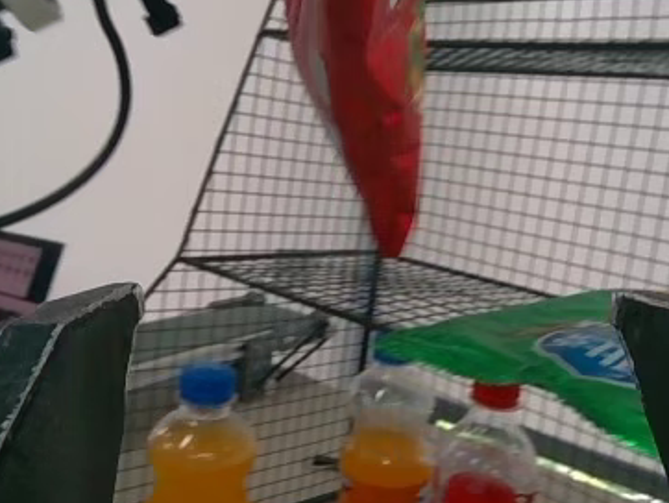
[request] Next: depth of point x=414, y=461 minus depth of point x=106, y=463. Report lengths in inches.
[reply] 14.5
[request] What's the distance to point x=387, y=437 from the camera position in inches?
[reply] 17.9
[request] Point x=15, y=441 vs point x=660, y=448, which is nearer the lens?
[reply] point x=15, y=441
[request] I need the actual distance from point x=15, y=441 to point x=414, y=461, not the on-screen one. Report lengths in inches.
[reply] 16.2
